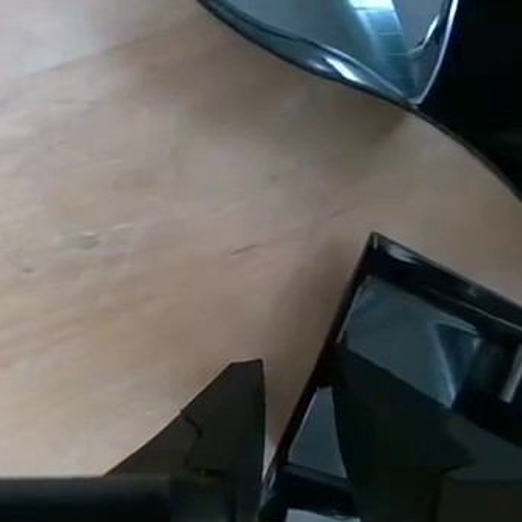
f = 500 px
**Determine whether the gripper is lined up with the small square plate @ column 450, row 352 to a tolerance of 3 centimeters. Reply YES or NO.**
NO

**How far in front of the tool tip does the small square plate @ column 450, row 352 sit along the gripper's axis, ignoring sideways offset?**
1.4 centimeters

